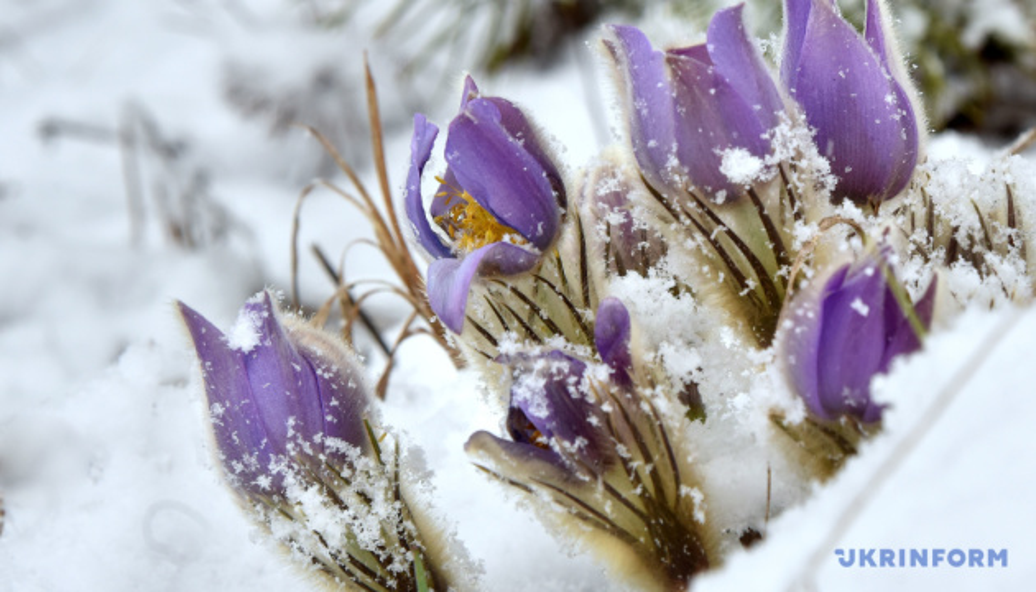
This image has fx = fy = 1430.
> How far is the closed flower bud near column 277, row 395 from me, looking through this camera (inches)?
10.2 inches.
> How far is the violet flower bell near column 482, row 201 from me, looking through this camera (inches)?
10.4 inches.
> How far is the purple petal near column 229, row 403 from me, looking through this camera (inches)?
10.2 inches.
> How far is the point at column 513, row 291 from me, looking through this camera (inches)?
10.7 inches.
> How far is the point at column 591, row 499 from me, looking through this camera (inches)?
9.8 inches.
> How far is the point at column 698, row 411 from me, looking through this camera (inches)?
10.9 inches.
